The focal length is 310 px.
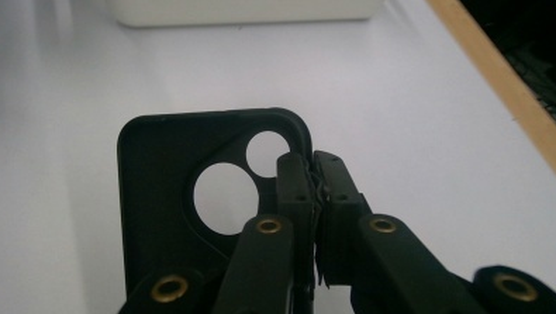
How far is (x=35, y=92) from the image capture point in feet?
0.695

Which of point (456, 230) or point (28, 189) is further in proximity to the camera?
point (456, 230)

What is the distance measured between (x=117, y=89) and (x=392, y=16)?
0.999ft

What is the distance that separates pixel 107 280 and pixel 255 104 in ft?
0.519

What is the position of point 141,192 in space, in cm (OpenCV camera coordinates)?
(-5.0, 1.3, 11.2)

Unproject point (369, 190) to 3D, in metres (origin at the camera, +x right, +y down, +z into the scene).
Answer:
(0.072, 0.027, 0.241)

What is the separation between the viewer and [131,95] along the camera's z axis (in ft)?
0.749

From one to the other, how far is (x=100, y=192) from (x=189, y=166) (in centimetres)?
11.3

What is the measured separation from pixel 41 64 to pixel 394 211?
28.5cm

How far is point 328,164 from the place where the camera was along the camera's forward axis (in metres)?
0.103

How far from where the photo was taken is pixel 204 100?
241 millimetres

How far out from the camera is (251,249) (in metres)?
0.062

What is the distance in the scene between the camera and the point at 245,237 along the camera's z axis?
2.60 inches

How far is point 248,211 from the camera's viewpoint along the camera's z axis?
210mm

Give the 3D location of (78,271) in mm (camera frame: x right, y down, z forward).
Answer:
(-112, 64, 172)

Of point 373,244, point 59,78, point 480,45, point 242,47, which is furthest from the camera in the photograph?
point 480,45

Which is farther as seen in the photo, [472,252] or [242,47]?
[242,47]

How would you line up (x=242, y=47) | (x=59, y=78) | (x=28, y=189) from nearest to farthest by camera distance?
(x=28, y=189)
(x=59, y=78)
(x=242, y=47)

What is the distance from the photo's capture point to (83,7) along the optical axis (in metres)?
0.252

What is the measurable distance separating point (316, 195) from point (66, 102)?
20.8 centimetres

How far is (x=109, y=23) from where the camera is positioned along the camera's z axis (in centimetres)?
25.2

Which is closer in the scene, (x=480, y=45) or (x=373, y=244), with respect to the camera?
(x=373, y=244)

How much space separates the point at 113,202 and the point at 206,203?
5.7 centimetres
